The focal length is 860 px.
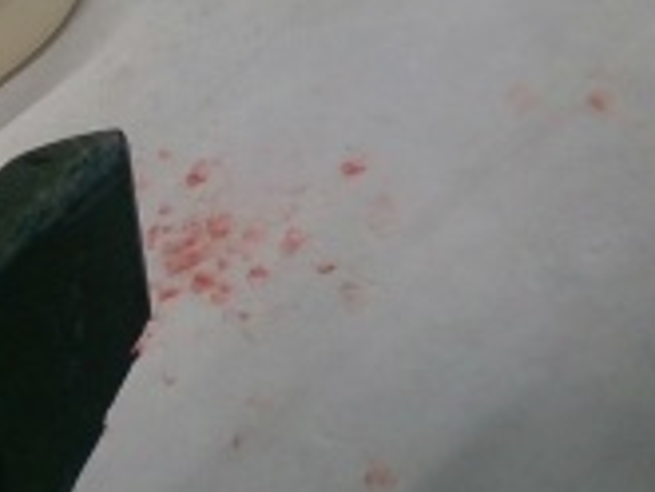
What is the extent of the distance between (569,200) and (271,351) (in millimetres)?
55

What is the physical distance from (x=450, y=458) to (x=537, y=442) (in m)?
0.013

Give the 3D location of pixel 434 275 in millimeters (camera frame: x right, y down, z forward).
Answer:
(18, 5, 141)

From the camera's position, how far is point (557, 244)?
0.448ft

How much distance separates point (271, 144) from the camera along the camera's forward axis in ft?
0.556

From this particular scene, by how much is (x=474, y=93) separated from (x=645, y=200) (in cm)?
4.0

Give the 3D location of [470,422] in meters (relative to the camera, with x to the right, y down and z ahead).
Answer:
(0.021, 0.026, 0.126)

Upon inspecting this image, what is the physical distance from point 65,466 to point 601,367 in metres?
0.075

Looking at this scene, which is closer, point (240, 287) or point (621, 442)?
point (621, 442)

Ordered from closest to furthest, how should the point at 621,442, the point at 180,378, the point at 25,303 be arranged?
the point at 25,303
the point at 621,442
the point at 180,378

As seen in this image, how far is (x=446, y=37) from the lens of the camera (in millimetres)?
169

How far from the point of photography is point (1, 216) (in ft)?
0.284

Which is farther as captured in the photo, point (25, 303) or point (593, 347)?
point (593, 347)

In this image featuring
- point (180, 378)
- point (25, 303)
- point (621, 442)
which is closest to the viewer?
point (25, 303)

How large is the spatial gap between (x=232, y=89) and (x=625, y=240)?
0.289 feet

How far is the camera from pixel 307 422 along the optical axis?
13.6 centimetres

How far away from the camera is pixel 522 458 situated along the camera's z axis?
4.75 inches

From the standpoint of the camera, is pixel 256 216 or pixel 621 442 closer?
pixel 621 442

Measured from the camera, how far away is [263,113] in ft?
0.572

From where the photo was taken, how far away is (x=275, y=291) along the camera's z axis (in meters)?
0.150

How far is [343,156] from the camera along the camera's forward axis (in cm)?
16.2

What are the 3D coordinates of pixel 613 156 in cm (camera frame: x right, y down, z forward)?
(4.8, -1.5, 14.1)

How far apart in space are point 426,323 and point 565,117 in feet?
0.149
